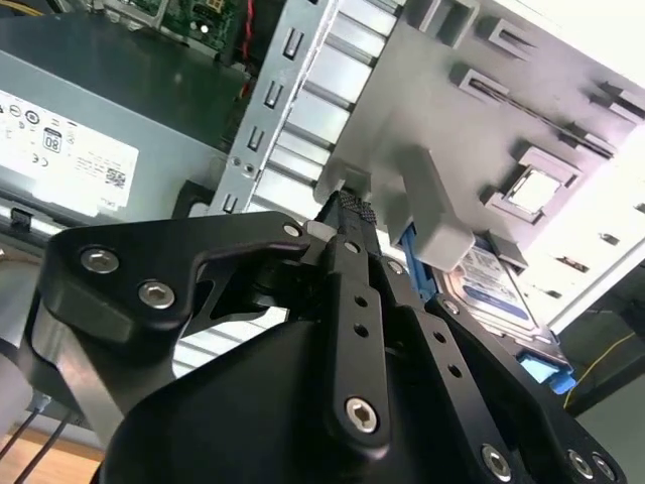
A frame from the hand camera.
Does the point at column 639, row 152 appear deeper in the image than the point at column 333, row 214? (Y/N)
Y
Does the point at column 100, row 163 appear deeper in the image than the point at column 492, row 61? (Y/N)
N
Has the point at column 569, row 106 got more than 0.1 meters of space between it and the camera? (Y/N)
Y
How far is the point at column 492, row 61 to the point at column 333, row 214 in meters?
0.238
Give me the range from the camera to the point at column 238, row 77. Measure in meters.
0.305
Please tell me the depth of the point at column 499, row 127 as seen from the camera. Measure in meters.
0.336
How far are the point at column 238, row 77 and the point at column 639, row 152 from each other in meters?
0.351
